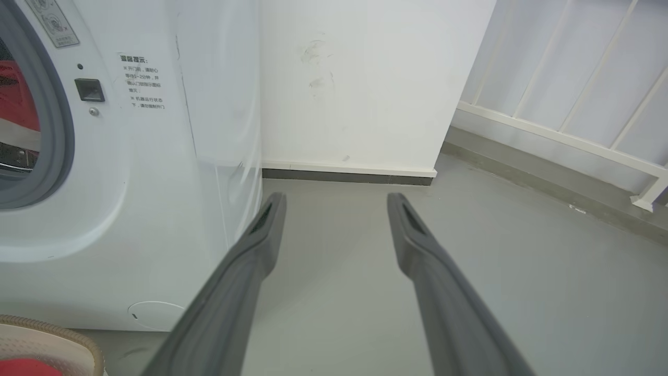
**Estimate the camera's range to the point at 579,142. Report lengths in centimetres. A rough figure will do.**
121 centimetres

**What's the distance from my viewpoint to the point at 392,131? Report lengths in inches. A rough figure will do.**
38 inches

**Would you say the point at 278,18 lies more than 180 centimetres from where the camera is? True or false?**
false

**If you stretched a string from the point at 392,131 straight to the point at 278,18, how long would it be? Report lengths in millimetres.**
520 millimetres

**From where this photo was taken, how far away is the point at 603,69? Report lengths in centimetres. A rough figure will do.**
107 centimetres

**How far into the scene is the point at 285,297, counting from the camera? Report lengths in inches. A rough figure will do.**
24 inches

